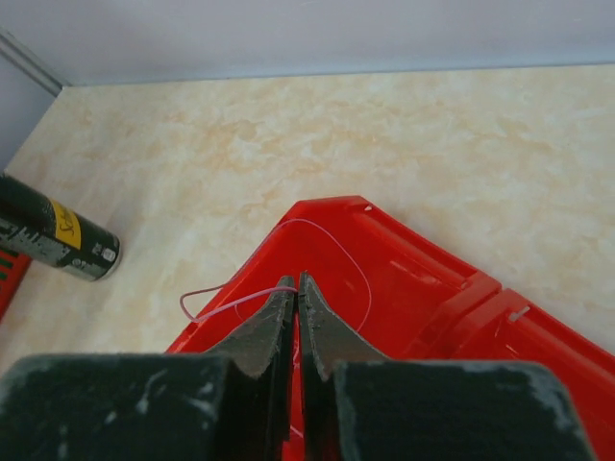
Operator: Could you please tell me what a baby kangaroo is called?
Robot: A joey
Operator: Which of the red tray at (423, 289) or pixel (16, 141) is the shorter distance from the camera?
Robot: The red tray at (423, 289) is the nearer one.
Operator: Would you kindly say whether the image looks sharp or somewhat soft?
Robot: Somewhat soft
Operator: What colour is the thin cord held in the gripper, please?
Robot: Pink
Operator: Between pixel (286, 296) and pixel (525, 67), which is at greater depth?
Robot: Pixel (525, 67) lies farther out.
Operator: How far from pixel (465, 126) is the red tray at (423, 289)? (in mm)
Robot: 154 mm or so.
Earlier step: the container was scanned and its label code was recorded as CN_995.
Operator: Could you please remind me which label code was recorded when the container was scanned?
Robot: CN_995
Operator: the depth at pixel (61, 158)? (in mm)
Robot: It's about 554 mm away.
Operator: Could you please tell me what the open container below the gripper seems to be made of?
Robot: Plastic
